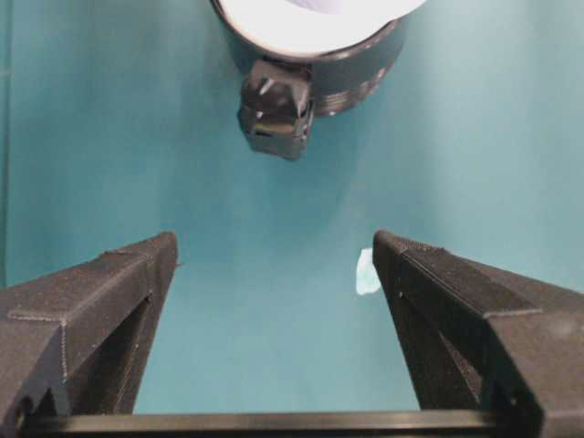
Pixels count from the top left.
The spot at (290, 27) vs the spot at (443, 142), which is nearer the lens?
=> the spot at (290, 27)
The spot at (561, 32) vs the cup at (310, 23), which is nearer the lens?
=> the cup at (310, 23)
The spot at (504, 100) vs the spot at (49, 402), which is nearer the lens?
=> the spot at (49, 402)
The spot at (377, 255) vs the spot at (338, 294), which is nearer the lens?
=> the spot at (377, 255)
